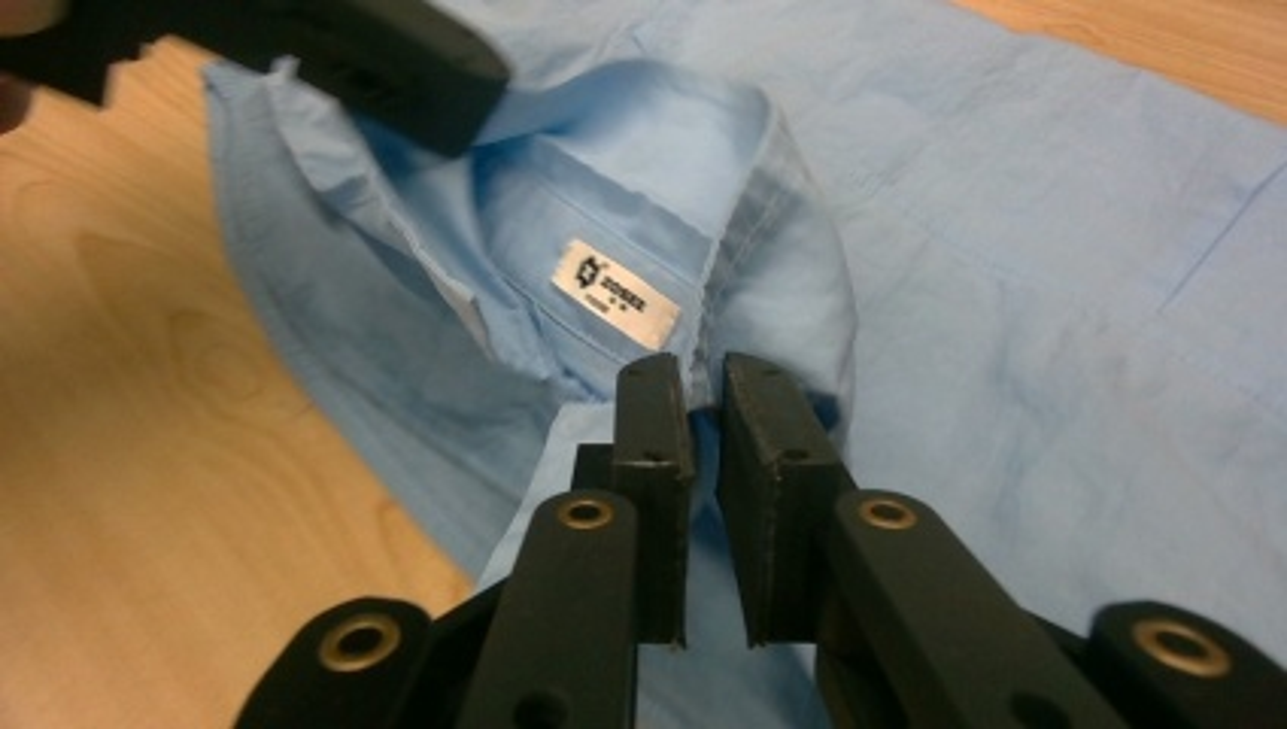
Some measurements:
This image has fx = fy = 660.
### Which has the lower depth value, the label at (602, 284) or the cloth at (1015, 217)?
The nearer one is the label.

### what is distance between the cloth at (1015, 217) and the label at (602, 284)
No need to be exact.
I'd say 13cm.

